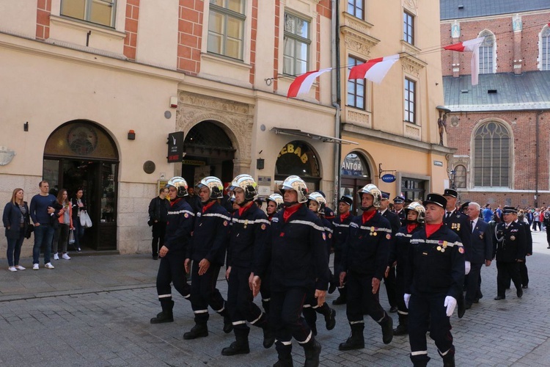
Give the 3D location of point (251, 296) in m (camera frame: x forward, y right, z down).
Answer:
(5.22, -0.27, 1.27)

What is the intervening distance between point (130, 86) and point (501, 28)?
51829 millimetres

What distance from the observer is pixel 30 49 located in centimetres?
1056

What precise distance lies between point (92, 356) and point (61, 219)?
6.67 meters

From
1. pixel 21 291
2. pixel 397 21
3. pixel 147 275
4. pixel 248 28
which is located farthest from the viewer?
pixel 397 21

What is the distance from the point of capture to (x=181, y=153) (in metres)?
12.2

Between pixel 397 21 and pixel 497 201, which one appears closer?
pixel 397 21

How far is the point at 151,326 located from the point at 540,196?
4970 cm

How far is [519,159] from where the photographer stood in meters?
47.7

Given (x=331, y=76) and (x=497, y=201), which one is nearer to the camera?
(x=331, y=76)

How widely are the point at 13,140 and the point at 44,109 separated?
1.00 metres

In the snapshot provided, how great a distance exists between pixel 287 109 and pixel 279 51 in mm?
1987

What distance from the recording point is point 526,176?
47.2 m

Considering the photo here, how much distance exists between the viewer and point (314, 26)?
17.0 metres

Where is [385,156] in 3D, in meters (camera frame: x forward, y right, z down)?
(20.11, 4.80, -1.16)

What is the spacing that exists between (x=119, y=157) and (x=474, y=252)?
8.73 metres

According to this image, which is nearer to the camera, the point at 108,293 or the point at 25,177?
the point at 108,293

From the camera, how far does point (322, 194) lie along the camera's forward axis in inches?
278

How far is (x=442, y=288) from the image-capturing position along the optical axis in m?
4.51

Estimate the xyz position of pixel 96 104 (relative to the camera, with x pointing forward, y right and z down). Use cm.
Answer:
(1158, -447, -197)

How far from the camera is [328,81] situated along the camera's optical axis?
1739 centimetres

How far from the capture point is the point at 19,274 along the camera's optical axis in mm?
8797

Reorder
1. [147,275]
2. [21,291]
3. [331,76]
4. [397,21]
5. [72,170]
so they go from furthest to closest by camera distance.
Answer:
[397,21]
[331,76]
[72,170]
[147,275]
[21,291]
